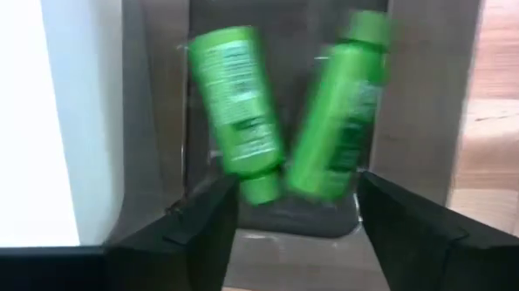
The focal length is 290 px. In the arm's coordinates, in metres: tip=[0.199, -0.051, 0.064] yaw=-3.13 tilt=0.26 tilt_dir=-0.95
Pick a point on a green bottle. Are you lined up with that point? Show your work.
Green bottle: pixel (344, 105)
Spot straight below the gripper: (309, 162)
Error right in the picture ~ 0.016 m
Error up in the picture ~ 0.030 m
Picture right, in the arm's axes = (cos(yaw), sin(yaw)) = (cos(-3.13), sin(-3.13)) = (-1.000, -0.012)
Picture up, in the arm's axes = (-sin(yaw), cos(yaw)) = (0.012, -1.000)
Move = error right * picture right + error up * picture up = 0.016 * (-1.000, -0.012) + 0.030 * (0.012, -1.000) = (-0.016, -0.030) m
Target = tip + move = (0.199, -0.051) + (-0.016, -0.030) = (0.183, -0.081) m
Distance to move = sqrt((-0.016)**2 + (-0.030)**2) = 0.034 m
Lined up (within 0.02 m)? 0.034 >= 0.02, so no
